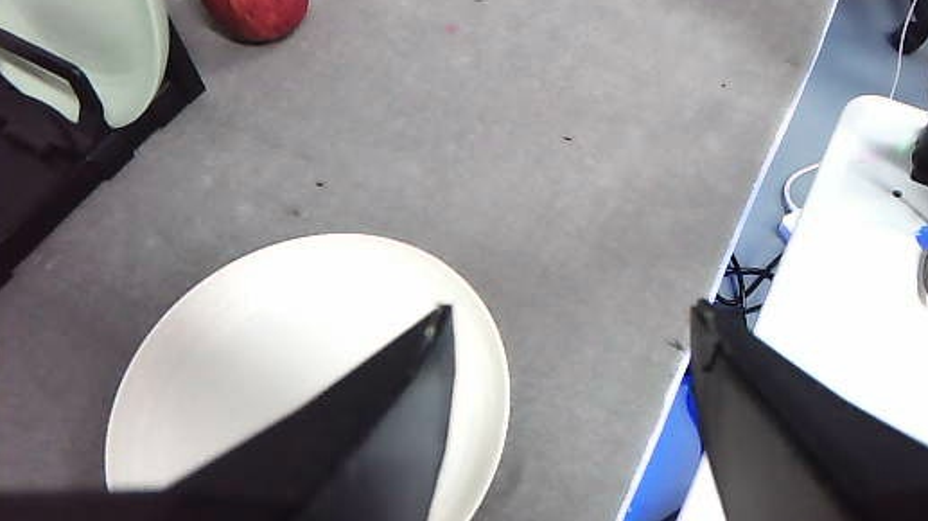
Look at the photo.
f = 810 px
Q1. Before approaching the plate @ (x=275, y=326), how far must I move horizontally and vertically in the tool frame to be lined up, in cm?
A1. 16.9 cm to the left / 17.7 cm down.

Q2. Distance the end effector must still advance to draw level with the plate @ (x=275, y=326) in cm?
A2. About 28.9 cm.

